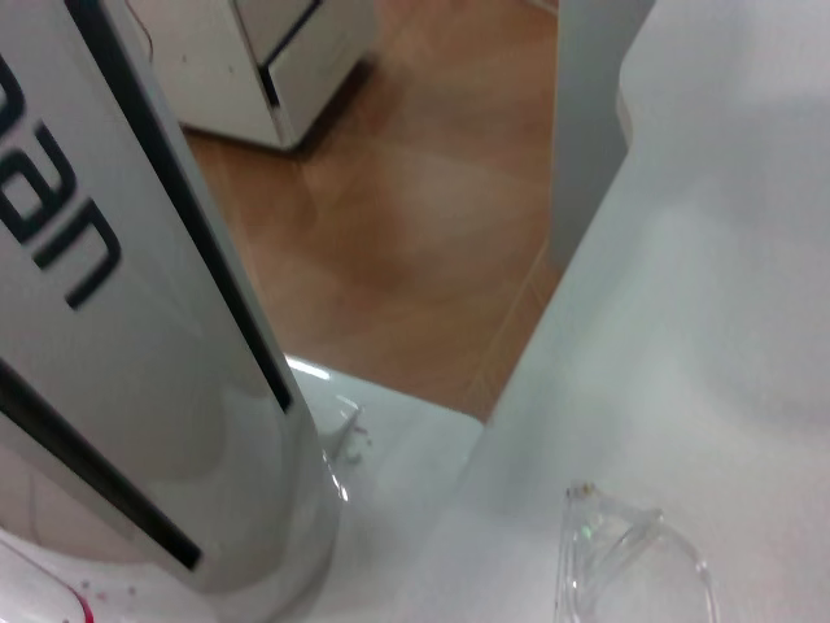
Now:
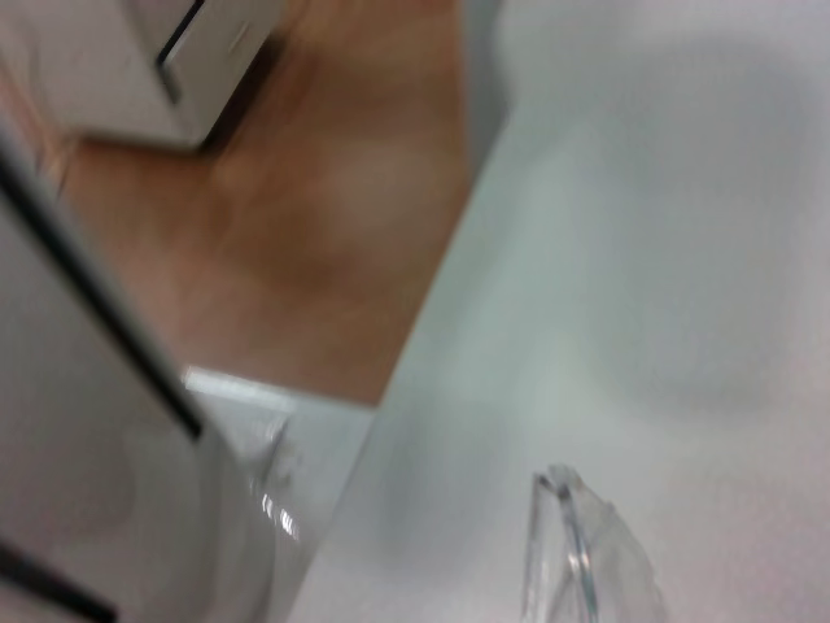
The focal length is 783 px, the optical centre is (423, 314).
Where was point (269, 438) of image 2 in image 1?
[342, 420]
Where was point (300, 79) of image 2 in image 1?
[390, 93]
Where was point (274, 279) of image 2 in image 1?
[350, 278]
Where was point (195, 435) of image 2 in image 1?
[285, 404]
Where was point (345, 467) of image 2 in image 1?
[410, 454]
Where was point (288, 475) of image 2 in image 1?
[359, 456]
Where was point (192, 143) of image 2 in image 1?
[284, 146]
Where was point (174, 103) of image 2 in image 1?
[273, 107]
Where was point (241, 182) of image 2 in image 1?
[327, 184]
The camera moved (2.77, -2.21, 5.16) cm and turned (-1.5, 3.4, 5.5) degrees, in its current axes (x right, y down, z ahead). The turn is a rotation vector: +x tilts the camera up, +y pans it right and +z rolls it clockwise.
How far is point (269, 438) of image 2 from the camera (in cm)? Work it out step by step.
In image 1: (342, 420)
Lens distortion: small
Corrected for the turn = (342, 420) rotated by (1.5, -3.4, -5.5) degrees = (305, 409)
Shift in x = 305 - 269 = 36 px
Pixels from centre = 305 - 423 = -118 px
Depth = (focal length * move right - pixels from centre * move ahead) / shift = (783 * 2.77 - (-118) * 5.16) / 36 = (2168.91 - (-608.88)) / 36 = 2777.79 / 36 = 77.2 cm
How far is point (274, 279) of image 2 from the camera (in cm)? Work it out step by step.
In image 1: (350, 278)
Lens distortion: small
Corrected for the turn = (350, 278) rotated by (1.5, -3.4, -5.5) degrees = (299, 267)
Shift in x = 299 - 274 = 25 px
Pixels from centre = 299 - 423 = -124 px
Depth = (focal length * move right - pixels from centre * move ahead) / shift = (783 * 2.77 - (-124) * 5.16) / 25 = (2168.91 - (-639.84)) / 25 = 2808.75 / 25 = 112.3 cm
